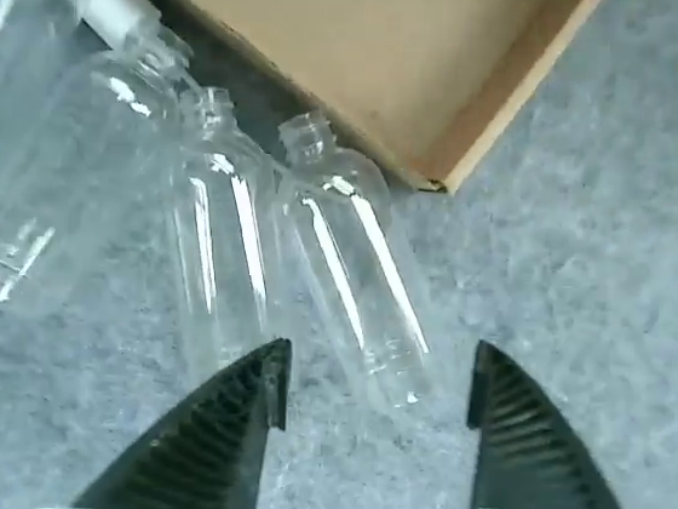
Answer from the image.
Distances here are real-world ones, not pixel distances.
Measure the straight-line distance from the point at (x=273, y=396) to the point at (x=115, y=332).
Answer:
13.0 centimeters
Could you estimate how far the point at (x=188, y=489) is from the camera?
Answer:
8.4 centimeters
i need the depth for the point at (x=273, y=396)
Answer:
11.2 centimeters
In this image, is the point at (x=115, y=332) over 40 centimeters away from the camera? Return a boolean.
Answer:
false
